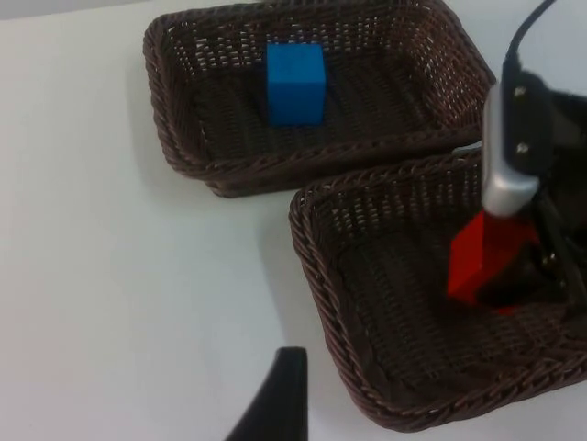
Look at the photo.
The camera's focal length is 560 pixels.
Measure the width of the blue cube from the image. Report lengths in centimetres. No need to be exact. Number only.
Answer:
5
How long is it, the blue cube? Report lengths in centimetres. No need to be exact. Number only.
Answer:
7
In this picture, how far from the camera is the blue cube? Report lengths in centimetres. No need to be exact. Number only.
Answer:
48
